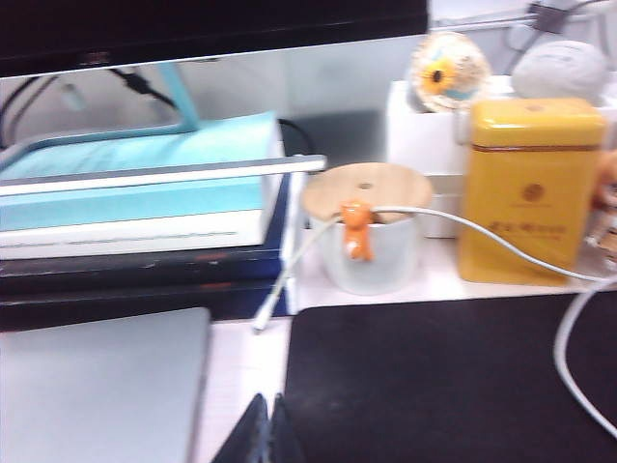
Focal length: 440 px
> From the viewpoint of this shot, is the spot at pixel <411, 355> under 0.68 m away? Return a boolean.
True
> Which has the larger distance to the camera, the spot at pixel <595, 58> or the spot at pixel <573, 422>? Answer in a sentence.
The spot at pixel <595, 58>, it's more distant.
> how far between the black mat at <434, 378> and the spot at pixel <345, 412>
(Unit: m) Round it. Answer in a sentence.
That's roughly 0.06 m.
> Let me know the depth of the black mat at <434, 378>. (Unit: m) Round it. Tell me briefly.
0.28 m.
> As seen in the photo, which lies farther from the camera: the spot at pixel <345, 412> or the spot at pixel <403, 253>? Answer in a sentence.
It's the spot at pixel <403, 253>.
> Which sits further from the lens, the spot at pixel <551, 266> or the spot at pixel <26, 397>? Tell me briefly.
The spot at pixel <551, 266>.
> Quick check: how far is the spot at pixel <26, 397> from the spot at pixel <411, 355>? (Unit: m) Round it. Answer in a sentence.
I get 0.25 m.
